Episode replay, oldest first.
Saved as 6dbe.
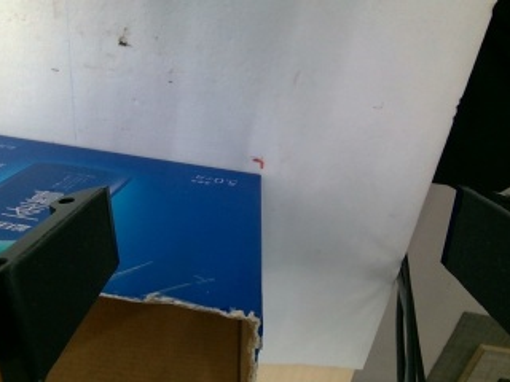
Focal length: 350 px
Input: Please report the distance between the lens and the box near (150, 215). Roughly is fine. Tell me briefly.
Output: Somewhere near 19 cm.
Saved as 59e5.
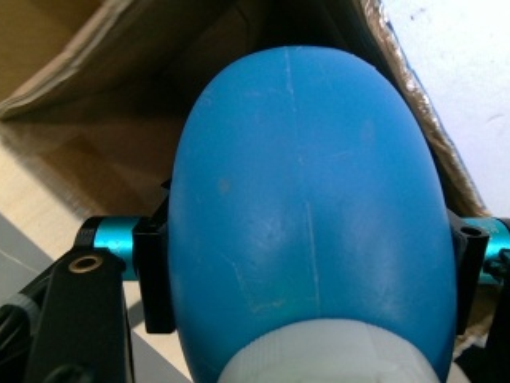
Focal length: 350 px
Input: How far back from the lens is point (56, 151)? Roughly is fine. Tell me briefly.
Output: Its depth is about 11 cm.
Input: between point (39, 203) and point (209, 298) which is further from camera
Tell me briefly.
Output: I'd go with point (39, 203).
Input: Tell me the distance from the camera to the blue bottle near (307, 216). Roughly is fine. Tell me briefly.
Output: 7 cm or so.
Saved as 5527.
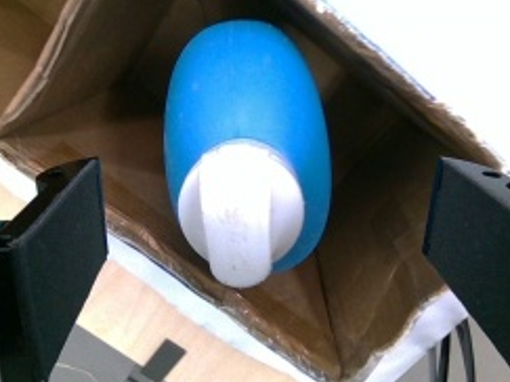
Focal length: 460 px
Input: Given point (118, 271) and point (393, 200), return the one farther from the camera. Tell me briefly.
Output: point (118, 271)
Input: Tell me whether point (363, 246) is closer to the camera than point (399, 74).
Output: no
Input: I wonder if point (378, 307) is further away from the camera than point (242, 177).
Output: yes
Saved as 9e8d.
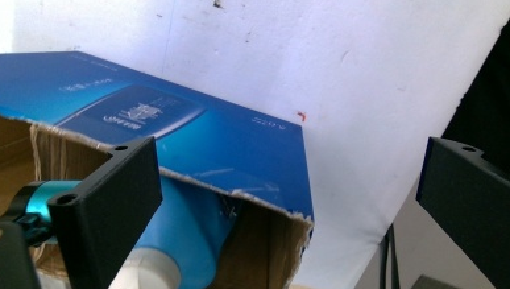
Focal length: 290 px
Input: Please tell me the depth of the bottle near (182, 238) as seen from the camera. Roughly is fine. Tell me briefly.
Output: Maybe 16 cm.
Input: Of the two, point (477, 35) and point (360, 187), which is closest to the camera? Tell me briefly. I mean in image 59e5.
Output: Point (360, 187), I think.
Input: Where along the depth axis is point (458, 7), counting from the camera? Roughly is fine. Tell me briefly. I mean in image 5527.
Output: About 28 cm.
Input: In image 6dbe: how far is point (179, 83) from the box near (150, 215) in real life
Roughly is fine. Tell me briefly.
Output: approx 12 cm
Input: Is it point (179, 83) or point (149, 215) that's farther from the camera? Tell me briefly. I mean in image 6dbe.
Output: Point (179, 83) is further.
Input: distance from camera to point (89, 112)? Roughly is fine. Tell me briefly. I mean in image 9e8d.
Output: I'd estimate 18 cm.
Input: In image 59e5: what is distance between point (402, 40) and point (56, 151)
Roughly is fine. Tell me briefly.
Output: ~22 cm
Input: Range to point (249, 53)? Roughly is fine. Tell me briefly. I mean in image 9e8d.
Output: Somewhere near 28 cm.
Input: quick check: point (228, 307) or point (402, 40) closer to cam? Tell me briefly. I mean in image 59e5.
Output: point (228, 307)
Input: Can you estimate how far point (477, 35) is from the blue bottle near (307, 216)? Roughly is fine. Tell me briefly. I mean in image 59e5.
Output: Approximately 24 cm.
